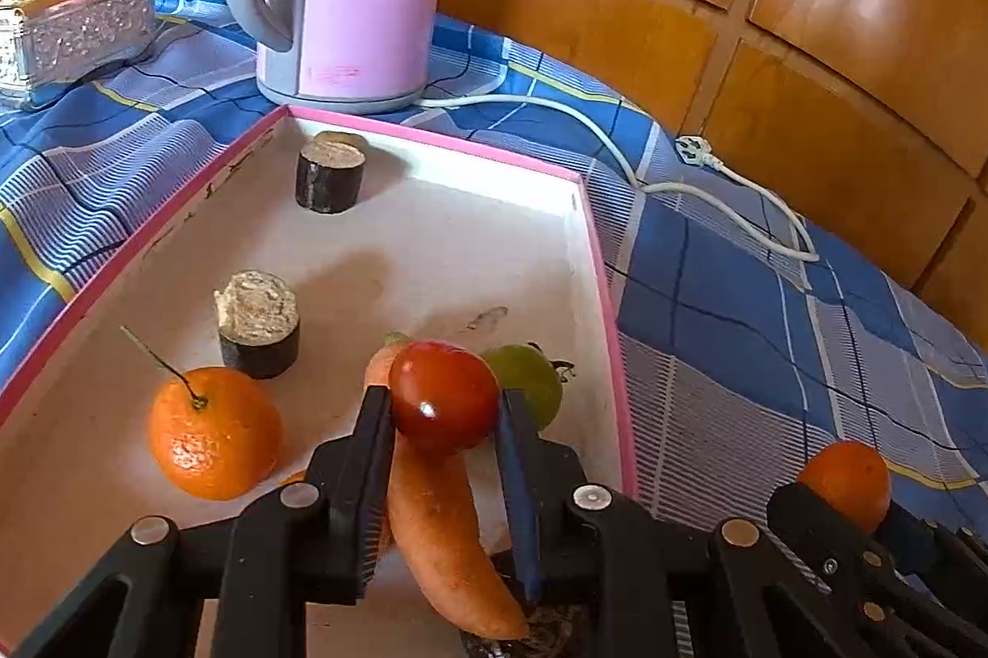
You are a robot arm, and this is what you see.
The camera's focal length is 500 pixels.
1. Which way must the blue checked cloth located at (717, 362) move to reach the green tomato located at (524, 369), left or right?
a) left
b) right
a
2. In the frame, is the blue checked cloth located at (717, 362) to the right or to the left of the red tomato located at (443, 387)?
a) right
b) left
a
3. In the image, going from the pink kettle located at (340, 5) to the blue checked cloth located at (717, 362), is the direction up or down?
a) down
b) up
a
4. which way does the blue checked cloth located at (717, 362) need to move to get to the pink kettle located at (340, 5)? left or right?
a) right
b) left
b
